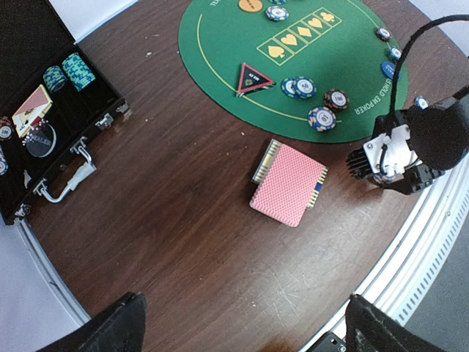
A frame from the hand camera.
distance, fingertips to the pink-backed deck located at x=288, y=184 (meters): 0.23
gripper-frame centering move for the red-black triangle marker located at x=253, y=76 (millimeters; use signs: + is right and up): (+15, +90)
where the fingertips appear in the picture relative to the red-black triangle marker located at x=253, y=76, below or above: below
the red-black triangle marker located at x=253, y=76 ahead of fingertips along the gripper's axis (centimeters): 35
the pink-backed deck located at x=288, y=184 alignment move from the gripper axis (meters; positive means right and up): (+0.06, -0.04)
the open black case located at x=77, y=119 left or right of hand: left
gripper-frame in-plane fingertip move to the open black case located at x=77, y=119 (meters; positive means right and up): (-0.28, +0.04)
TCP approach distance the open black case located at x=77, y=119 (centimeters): 29
